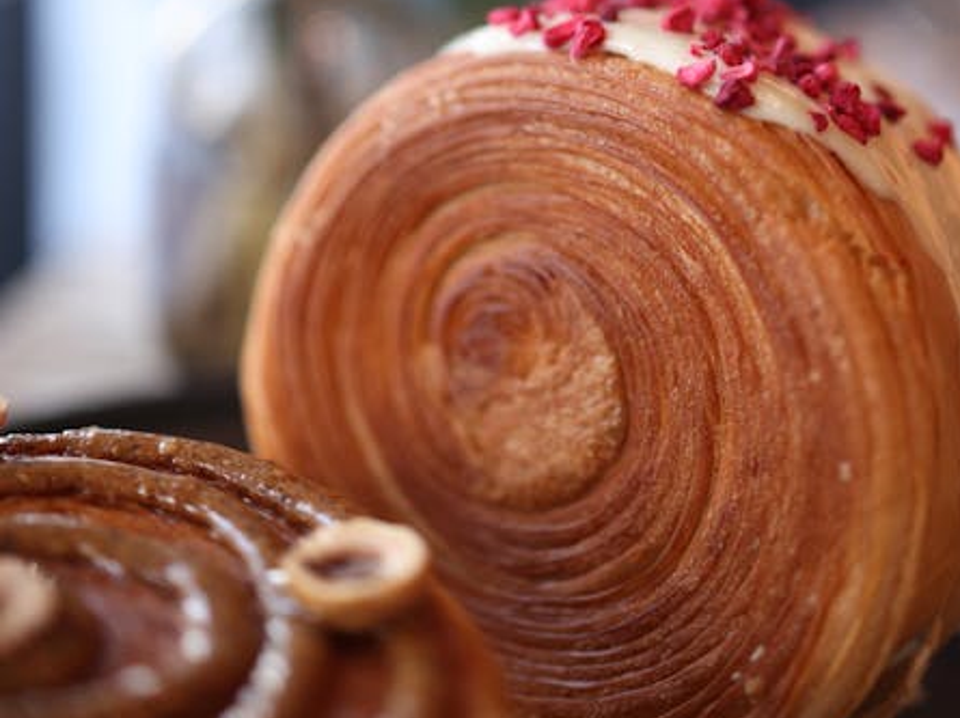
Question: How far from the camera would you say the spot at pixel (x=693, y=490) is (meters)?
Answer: ~0.381 meters

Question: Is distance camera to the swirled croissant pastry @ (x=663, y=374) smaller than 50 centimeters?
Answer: Yep

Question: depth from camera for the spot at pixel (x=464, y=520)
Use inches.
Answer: ~15.9 inches

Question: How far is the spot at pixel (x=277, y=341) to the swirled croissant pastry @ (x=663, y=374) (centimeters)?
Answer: ~6.6 centimeters

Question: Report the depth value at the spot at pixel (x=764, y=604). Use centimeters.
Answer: ~37.5 centimeters

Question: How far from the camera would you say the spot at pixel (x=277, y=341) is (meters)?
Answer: ~0.419 meters

